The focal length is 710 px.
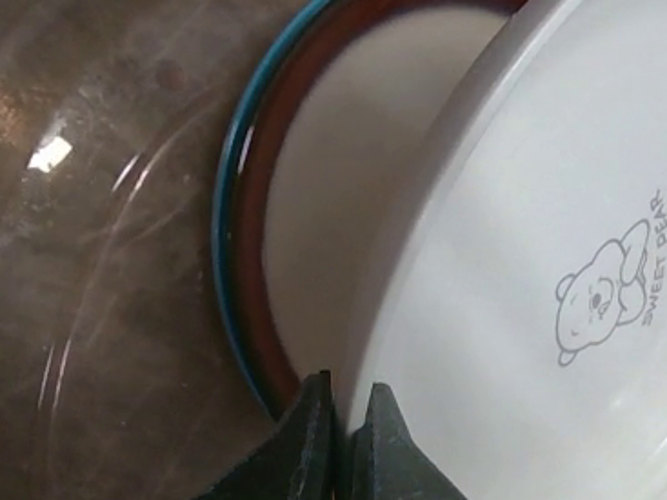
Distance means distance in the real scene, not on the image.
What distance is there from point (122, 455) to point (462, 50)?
18.0cm

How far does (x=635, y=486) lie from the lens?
216mm

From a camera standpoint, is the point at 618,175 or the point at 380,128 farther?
the point at 380,128

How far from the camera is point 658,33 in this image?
15.5cm

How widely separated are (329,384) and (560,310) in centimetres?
7.3

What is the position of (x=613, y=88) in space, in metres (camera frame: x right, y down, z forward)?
(0.062, -0.036, 0.157)

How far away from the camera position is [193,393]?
247 mm

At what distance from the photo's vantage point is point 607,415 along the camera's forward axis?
20.8 cm

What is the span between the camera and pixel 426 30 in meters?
0.246

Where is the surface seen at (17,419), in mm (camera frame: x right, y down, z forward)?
(-97, 52, 221)

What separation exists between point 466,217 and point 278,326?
0.101 metres

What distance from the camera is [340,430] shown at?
114mm

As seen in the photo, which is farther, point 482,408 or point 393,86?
point 393,86

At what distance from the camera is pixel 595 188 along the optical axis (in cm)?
16.7

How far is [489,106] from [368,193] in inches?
5.31

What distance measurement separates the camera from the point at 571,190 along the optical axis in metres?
0.163
